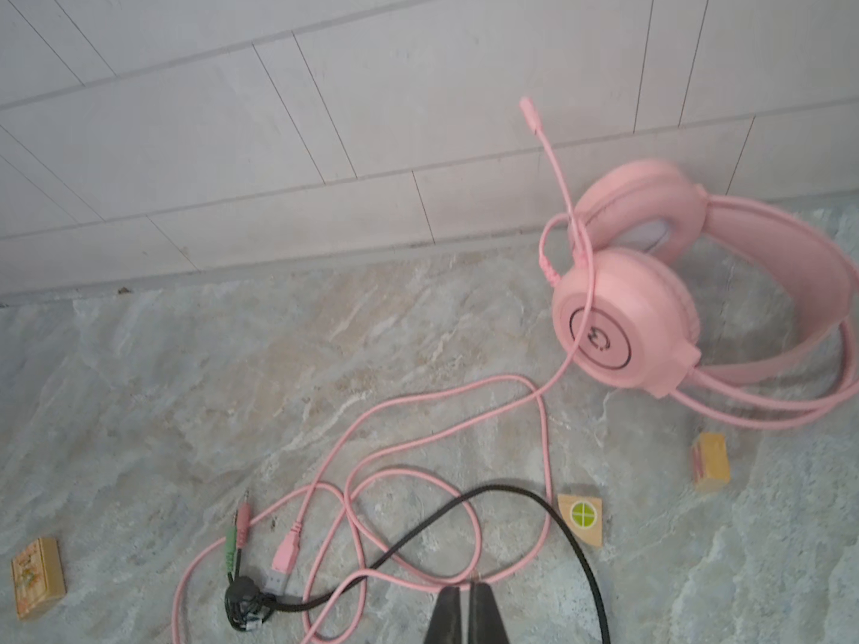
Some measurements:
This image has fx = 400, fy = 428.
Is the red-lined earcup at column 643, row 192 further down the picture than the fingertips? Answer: No.
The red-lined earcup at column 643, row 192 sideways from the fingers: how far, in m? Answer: 0.135 m to the right, approximately.
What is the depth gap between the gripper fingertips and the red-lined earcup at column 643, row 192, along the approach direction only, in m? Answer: Approx. 0.259 m.
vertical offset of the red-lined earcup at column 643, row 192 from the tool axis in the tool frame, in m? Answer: You'd move 0.068 m up.
